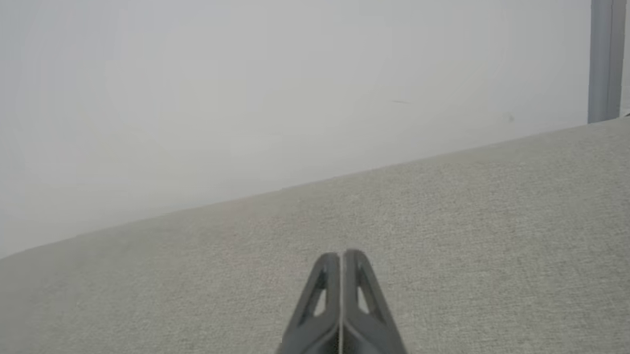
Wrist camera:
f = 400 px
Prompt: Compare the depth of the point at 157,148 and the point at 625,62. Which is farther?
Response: Given the point at 157,148 and the point at 625,62, the farther one from the lens is the point at 157,148.

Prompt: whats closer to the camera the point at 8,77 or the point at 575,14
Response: Comparing the point at 8,77 and the point at 575,14, the smaller distance from the camera belongs to the point at 575,14.

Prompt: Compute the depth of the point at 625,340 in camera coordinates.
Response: The distance between the camera and the point at 625,340 comes out to 186mm.

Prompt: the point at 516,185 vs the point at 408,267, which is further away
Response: Of the point at 516,185 and the point at 408,267, the more remote from the camera is the point at 516,185.

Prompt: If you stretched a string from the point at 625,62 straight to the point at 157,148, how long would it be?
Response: A string stretched from the point at 625,62 to the point at 157,148 would measure 723mm.

